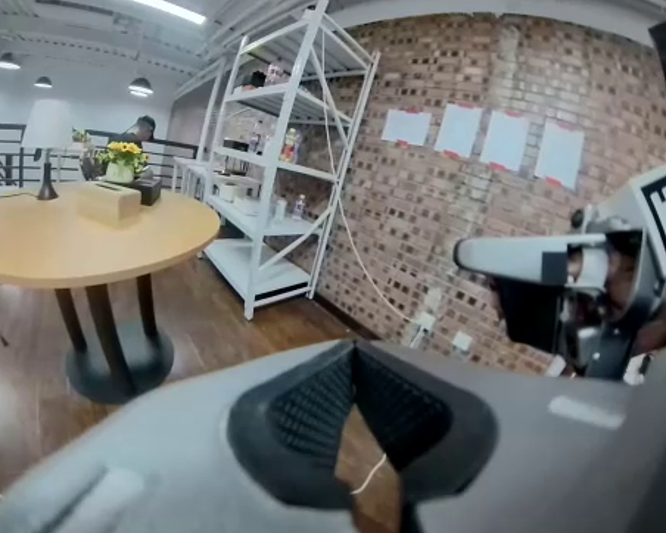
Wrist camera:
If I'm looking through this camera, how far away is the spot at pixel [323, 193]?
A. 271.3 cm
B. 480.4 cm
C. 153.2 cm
C.
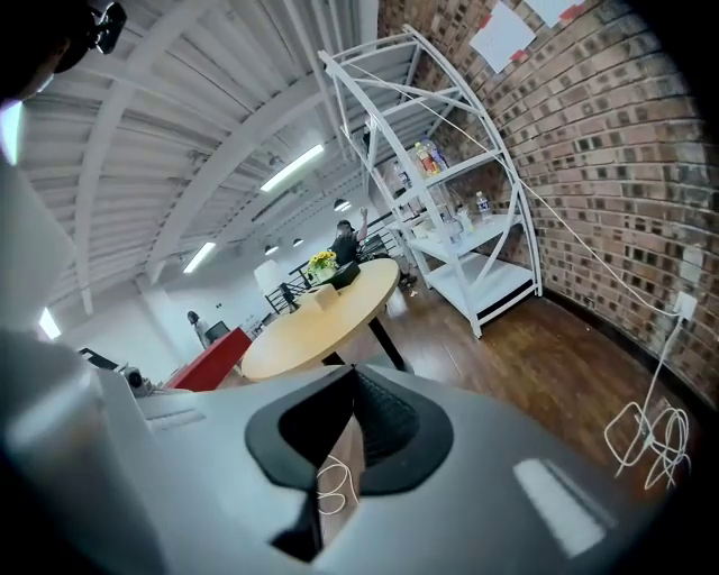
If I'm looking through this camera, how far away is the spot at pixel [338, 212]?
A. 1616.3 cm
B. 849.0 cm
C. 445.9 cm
C.
